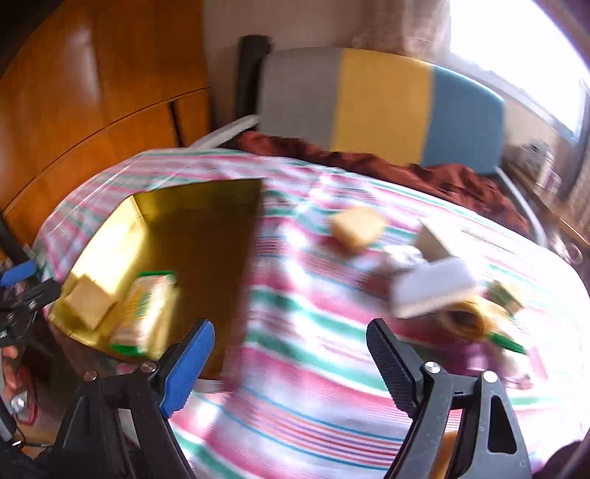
the surface at (339, 277) camera depth: 26 centimeters
Distance (the surface at (263, 101), the surface at (339, 277)): 99 centimeters
distance from the surface at (251, 415) to the surface at (405, 97): 103 centimeters
